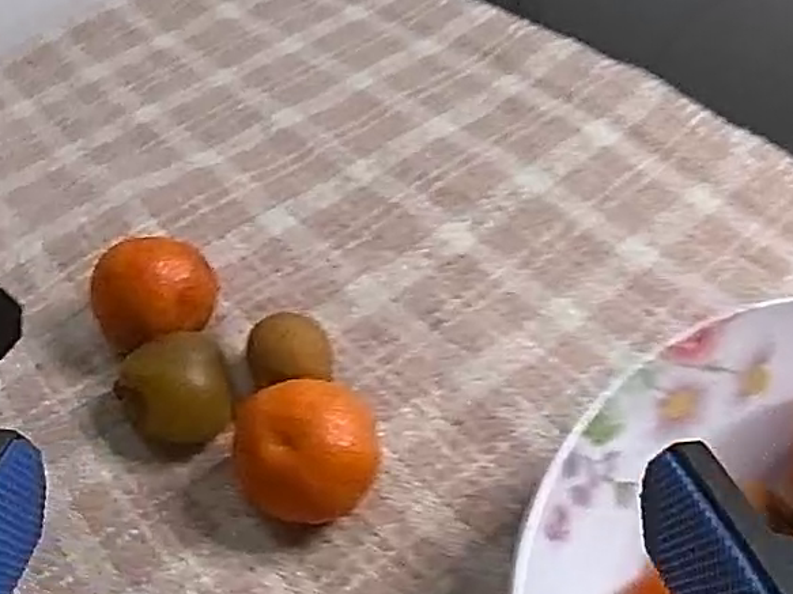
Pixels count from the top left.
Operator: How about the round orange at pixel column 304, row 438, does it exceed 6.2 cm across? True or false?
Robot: False.
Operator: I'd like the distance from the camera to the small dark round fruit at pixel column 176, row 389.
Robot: ~22.3 cm.
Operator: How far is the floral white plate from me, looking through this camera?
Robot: ~19.7 cm.
